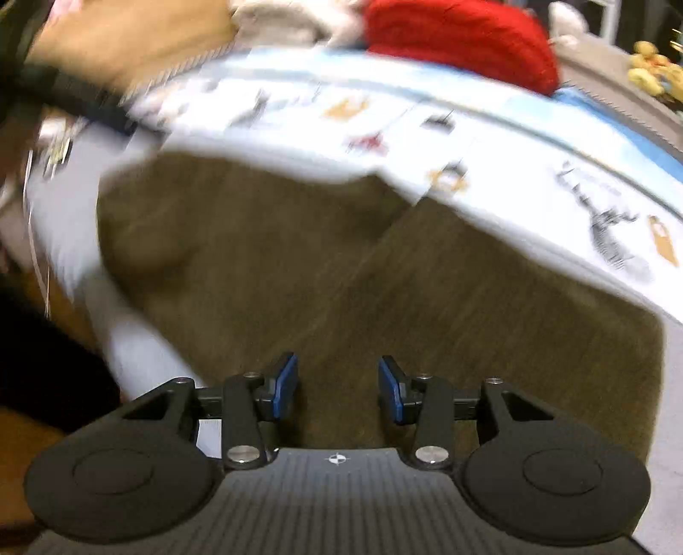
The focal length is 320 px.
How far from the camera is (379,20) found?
2.190ft

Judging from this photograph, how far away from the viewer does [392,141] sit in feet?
1.462

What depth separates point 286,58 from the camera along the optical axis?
30.40 inches

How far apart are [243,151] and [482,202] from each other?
347 millimetres

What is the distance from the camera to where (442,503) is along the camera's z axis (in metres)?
0.043

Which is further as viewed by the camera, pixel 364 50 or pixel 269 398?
pixel 364 50

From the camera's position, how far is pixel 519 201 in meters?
0.360

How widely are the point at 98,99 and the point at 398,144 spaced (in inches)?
15.64

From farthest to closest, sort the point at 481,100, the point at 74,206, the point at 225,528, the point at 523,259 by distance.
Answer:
the point at 481,100 > the point at 74,206 > the point at 523,259 > the point at 225,528

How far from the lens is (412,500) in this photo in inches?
1.75

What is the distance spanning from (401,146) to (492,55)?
1.720ft

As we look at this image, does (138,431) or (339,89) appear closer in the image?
(138,431)

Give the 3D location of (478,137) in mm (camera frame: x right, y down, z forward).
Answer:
(238, -253, 464)

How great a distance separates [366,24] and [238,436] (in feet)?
3.361

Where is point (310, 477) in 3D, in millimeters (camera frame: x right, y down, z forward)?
(-5, 35, 51)

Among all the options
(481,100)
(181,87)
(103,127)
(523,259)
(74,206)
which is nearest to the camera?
(103,127)

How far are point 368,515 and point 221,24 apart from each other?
142.6 cm

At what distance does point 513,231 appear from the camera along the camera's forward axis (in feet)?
1.068

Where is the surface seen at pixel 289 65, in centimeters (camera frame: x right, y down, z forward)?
(-13.4, -60.4, 71.4)

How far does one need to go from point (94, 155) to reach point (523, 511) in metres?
0.815

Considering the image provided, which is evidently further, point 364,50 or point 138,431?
point 364,50

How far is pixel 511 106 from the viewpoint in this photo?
21.74 inches

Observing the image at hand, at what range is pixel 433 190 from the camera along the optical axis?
14.52 inches
